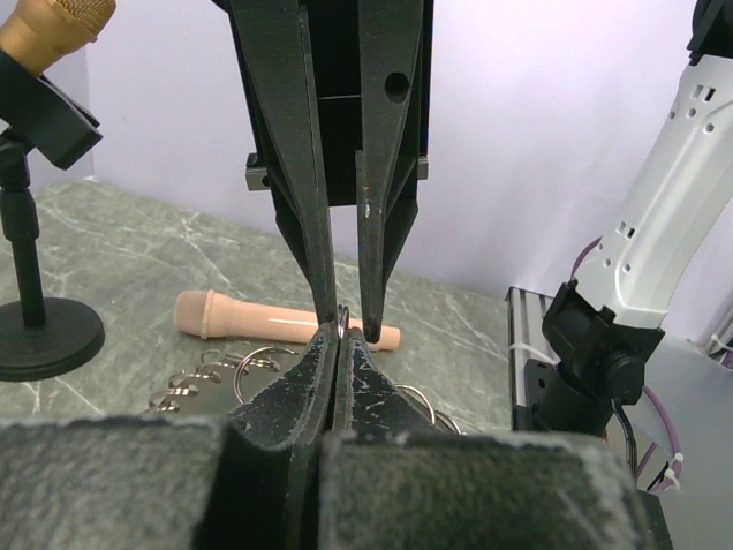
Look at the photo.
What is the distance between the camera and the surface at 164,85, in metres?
0.735 metres
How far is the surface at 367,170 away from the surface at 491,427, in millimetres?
387 millimetres
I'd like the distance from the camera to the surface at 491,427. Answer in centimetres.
47.8 centimetres
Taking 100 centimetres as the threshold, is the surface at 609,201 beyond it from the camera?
No
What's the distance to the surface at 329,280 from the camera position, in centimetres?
15.8 centimetres
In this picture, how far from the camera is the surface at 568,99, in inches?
24.6 inches
